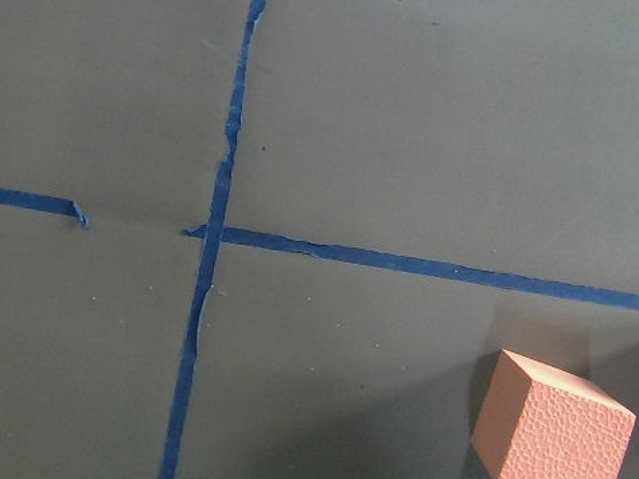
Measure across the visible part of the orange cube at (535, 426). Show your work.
True span ≈ 8.2 cm
Endpoints: (481, 407), (623, 458)
Span in pixels = √((623 − 481)² + (458 − 407)²) = 151 px
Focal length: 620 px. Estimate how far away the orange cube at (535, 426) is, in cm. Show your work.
Depth = focal length × true span ÷ span in pixels = 620 × 8.2 ÷ 151 = 33.7 cm
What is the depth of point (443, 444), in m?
0.387
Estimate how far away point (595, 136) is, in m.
0.399
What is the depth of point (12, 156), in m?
0.390
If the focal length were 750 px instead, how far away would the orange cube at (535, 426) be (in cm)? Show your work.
Depth = focal length × true span ÷ span in pixels = 750 × 8.2 ÷ 151 = 40.7 cm
